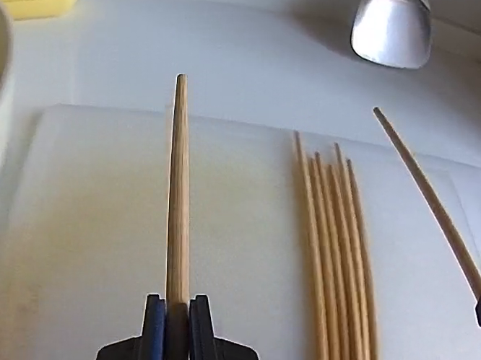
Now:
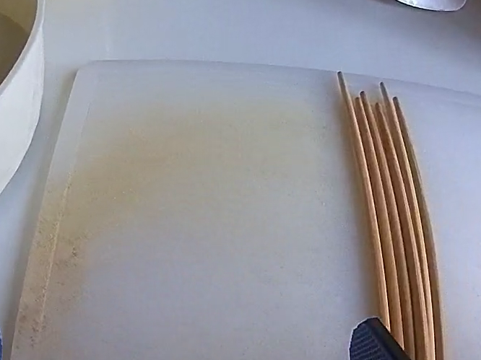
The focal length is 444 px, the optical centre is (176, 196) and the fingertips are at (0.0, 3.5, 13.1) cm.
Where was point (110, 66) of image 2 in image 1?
[74, 111]
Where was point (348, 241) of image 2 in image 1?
[293, 305]
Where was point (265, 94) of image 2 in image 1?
[221, 151]
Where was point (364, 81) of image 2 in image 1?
[319, 141]
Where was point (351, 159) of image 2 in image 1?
[301, 220]
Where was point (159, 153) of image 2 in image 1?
[116, 205]
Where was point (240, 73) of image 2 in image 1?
[198, 128]
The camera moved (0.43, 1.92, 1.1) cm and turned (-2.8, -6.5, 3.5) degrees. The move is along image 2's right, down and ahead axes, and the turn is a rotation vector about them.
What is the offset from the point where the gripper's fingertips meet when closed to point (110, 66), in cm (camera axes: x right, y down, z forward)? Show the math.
Same point in image 1: (74, 111)
Lens distortion: too large to triangulate
Estimated depth: about 30.4 cm
Right of the camera: about -4.7 cm
Down from the camera: about -9.3 cm
From the fingertips = (right, down, depth) - fingertips = (-4.7, -9.3, 30.4) - (0.0, 3.5, 13.1) = (-4.7, -12.8, 17.3) cm
Is that point where the fingertips would close? no
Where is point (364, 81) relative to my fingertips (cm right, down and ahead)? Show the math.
Same point in image 1: (319, 141)
Lens distortion: too large to triangulate
Estimated depth: about 29.6 cm
Right of the camera: about 13.7 cm
Down from the camera: about -8.4 cm
From the fingertips = (right, down, depth) - fingertips = (13.7, -8.4, 29.6) - (0.0, 3.5, 13.1) = (13.7, -11.9, 16.5) cm
Is that point where the fingertips would close? no
